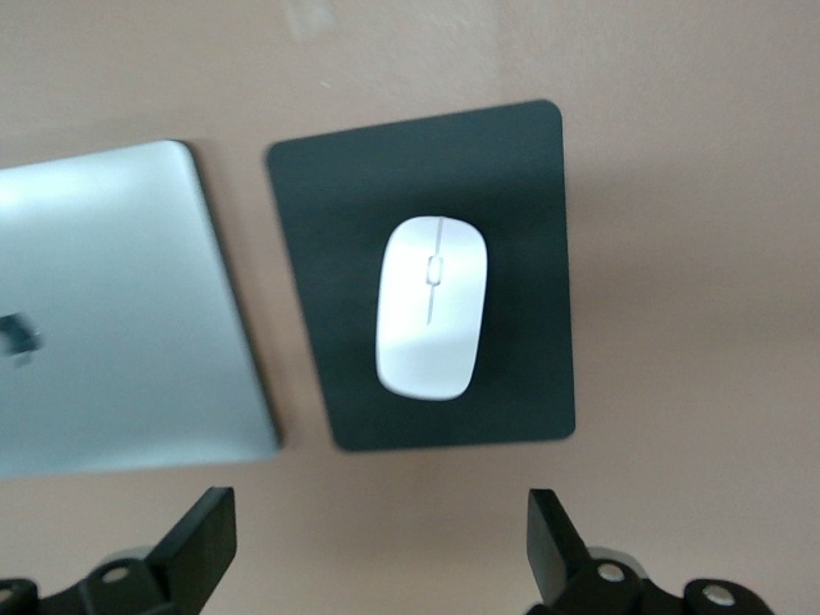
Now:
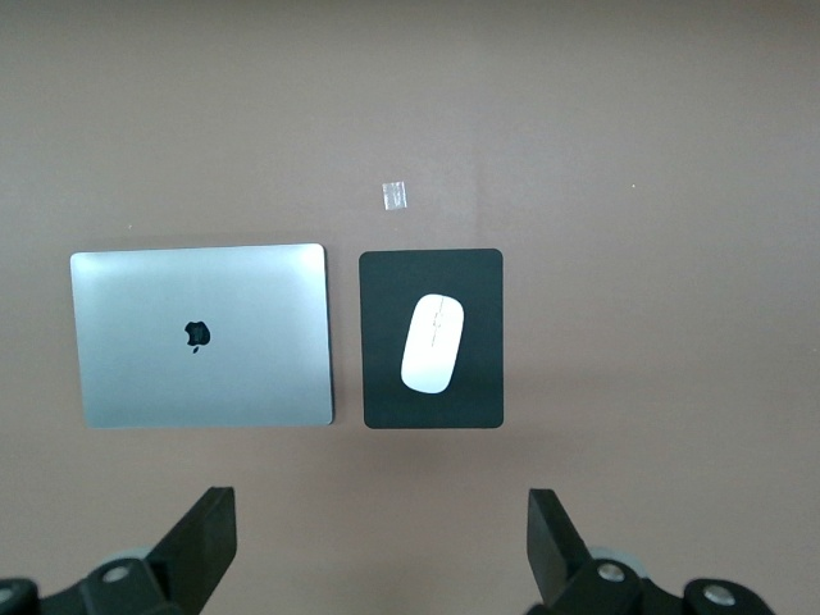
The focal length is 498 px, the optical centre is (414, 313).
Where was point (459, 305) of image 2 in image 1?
[475, 233]
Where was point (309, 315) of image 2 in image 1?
[194, 283]
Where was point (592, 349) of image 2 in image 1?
[751, 287]
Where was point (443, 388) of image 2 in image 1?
[462, 388]
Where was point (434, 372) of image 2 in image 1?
[441, 366]
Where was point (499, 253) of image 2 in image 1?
[552, 107]
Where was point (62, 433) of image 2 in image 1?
out of view
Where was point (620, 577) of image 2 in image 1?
on the gripper
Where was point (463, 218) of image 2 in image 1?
[467, 36]
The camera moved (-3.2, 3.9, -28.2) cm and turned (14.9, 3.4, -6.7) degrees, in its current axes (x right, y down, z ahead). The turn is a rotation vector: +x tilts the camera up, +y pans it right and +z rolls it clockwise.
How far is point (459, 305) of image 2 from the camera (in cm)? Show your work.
Same point in image 1: (475, 233)
Lens distortion: small
Without the rotation = (475, 233) rotated by (-14.9, -3.4, 6.7) degrees = (446, 369)
Disparity in y = 369 - 305 = 64 px
Pixels from centre = 369 - 313 = 56 px
Depth = (focal length × move down - pixels from centre × move ahead) / disparity = (498 × 3.9 - 56 × (-28.2)) / 64 = (1942.2 - (-1579.2)) / 64 = 3521.4 / 64 = 55.0 cm
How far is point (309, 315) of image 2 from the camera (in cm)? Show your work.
Same point in image 1: (194, 283)
Lens distortion: small
Without the rotation = (194, 283) rotated by (-14.9, -3.4, 6.7) degrees = (152, 386)
Disparity in x = 152 - 309 = -157 px
Pixels from centre = 152 - 414 = -262 px
Depth = (focal length × move right - pixels from centre × move ahead) / disparity = (498 × (-3.2) - (-262) × (-28.2)) / (-157) = (-1593.6 - 7388.4) / (-157) = -8982 / (-157) = 57.2 cm
